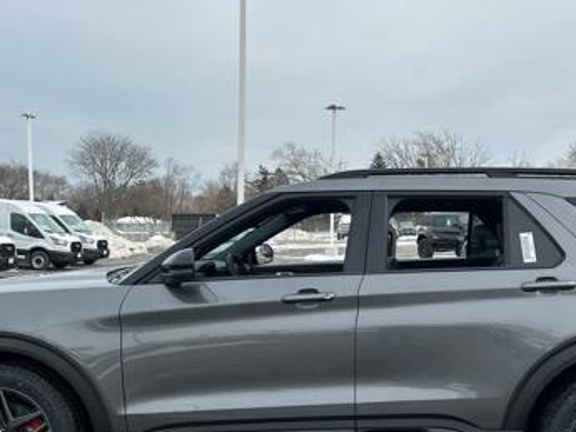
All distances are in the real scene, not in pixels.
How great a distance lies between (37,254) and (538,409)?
22238 mm

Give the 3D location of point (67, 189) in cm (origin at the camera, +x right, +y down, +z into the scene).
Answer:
(-2208, -266, 7981)

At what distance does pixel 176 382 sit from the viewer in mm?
3853

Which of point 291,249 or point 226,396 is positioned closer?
point 226,396

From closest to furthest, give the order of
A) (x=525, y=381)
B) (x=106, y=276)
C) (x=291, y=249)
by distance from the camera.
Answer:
1. (x=525, y=381)
2. (x=106, y=276)
3. (x=291, y=249)

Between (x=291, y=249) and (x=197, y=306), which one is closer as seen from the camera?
(x=197, y=306)

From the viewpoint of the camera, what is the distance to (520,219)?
12.7ft

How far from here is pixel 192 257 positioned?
3905 mm

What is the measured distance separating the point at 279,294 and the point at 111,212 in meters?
72.3

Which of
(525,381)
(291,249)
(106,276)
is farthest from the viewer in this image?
(291,249)

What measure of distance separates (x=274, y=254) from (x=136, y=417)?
70.2 inches

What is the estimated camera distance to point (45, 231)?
2457 cm

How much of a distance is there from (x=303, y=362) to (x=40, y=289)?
144cm

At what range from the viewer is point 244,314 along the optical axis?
384 cm

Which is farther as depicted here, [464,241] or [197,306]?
[464,241]

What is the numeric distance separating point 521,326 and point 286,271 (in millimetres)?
1475

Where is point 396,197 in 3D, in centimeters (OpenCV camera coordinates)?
(57, -10, 402)

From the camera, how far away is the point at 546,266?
148 inches

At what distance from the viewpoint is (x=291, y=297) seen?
150 inches

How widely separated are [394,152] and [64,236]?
34288 millimetres

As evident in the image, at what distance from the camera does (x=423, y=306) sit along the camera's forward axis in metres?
3.75

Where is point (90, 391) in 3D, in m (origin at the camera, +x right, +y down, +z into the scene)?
(-0.97, 0.87, 3.91)

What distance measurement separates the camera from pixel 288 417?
149 inches
